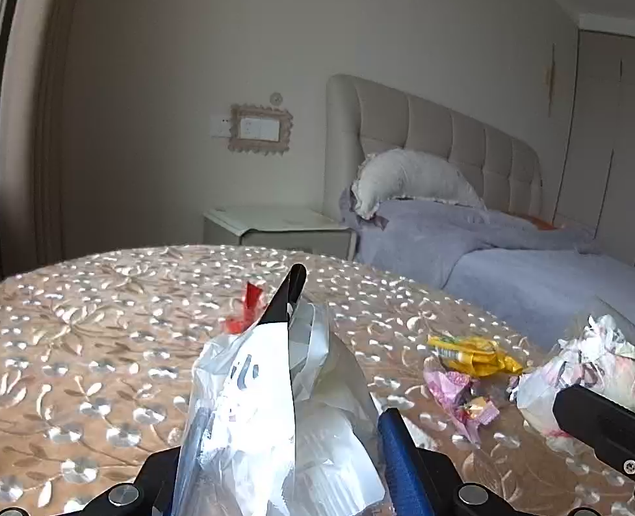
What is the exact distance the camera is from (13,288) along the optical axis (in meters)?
0.41

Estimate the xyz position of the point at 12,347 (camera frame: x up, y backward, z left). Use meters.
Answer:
(-0.074, -0.297, 0.294)

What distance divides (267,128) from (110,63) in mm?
677

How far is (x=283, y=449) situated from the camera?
7.5cm

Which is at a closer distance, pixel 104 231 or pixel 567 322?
pixel 567 322

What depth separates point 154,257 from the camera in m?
0.60

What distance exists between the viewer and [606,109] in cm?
263.2

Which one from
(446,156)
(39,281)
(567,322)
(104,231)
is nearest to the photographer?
(39,281)

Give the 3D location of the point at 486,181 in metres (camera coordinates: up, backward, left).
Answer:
(0.486, -2.239, -1.009)

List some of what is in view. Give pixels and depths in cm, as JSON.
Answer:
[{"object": "plastic bag", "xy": [251, 442], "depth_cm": 7.7}]

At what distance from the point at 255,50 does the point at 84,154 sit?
752 millimetres

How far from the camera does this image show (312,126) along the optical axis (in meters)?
1.66

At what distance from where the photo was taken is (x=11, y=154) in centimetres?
69.6

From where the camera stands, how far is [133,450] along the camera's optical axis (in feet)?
0.72

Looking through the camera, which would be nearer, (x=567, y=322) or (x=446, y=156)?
(x=567, y=322)

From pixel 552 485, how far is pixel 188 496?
0.29m

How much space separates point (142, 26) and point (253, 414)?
151.5 centimetres

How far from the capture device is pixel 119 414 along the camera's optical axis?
9.84 inches
